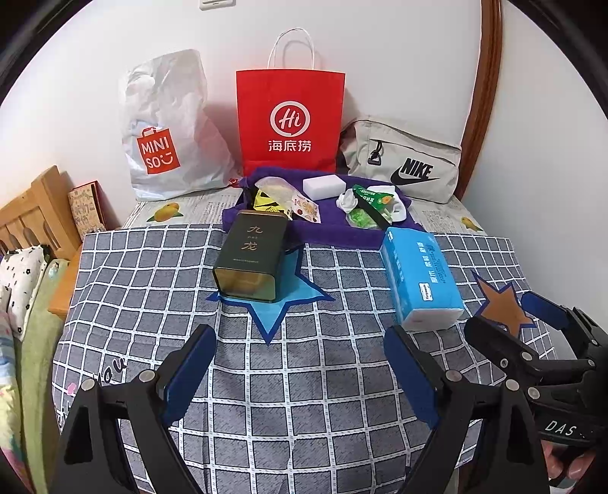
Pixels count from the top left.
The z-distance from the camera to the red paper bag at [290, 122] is 440 millimeters.
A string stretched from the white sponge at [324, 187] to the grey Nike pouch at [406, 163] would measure 226 millimeters.
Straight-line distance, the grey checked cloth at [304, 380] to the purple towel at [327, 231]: 230 millimeters.
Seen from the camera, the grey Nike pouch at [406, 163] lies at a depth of 488 millimeters.
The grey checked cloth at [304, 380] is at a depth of 239 millimeters.
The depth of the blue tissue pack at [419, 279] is 277 millimeters.
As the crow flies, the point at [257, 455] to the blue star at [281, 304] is 195 millimeters.
